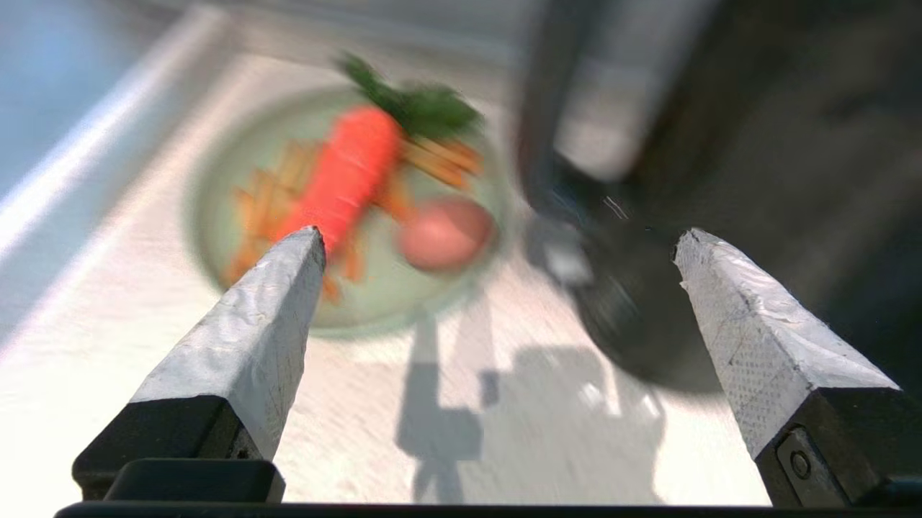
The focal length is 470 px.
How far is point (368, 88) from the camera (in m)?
0.329
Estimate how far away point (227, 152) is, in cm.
31.5
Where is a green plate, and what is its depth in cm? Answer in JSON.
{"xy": [398, 290], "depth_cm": 28.3}
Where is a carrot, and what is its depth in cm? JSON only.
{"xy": [356, 159], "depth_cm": 28.2}
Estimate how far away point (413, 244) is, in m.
0.269
